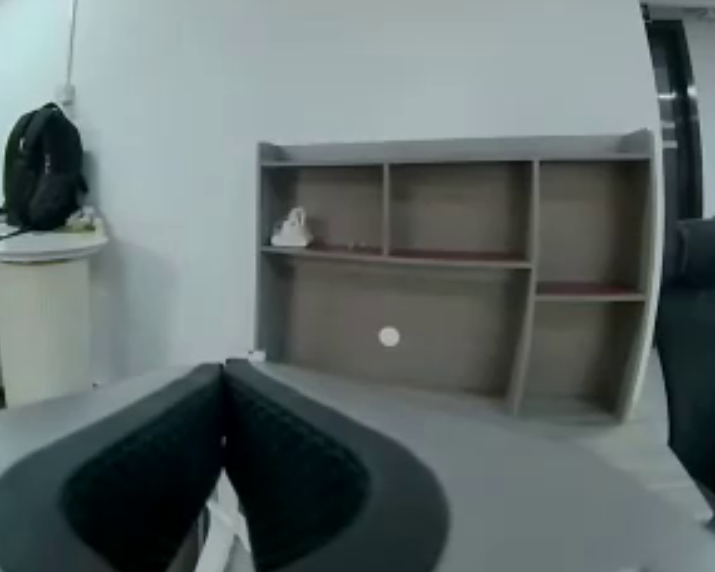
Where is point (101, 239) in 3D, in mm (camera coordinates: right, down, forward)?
(-801, -112, 1023)

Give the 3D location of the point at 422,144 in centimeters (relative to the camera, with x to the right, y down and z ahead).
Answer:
(17.1, -33.1, 90.7)

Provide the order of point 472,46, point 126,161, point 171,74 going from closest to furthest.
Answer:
point 472,46 → point 171,74 → point 126,161

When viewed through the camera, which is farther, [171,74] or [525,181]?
[171,74]

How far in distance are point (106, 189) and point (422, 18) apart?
1.21 m

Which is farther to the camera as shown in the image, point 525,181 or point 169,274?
point 169,274

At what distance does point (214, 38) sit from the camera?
3.075ft

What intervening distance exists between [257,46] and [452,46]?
21.50 inches

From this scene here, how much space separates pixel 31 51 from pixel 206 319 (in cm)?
159.5

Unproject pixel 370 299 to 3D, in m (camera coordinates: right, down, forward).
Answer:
(0.033, 0.036, 1.031)

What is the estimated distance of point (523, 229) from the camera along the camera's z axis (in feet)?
2.96

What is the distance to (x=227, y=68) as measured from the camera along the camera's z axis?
37.59 inches

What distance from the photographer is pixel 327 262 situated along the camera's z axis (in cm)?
103.2

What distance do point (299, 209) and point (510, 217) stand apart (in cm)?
49.6

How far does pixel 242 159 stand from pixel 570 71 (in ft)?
2.91

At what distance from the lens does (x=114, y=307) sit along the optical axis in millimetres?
1257

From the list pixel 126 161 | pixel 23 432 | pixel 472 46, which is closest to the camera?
pixel 23 432

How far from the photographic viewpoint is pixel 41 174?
105.4 cm

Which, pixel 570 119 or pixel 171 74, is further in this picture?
pixel 171 74

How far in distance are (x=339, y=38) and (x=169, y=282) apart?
93.2 centimetres

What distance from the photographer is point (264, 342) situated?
3.343ft

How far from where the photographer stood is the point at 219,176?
104.3cm

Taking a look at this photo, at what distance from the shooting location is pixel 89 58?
104.8 centimetres
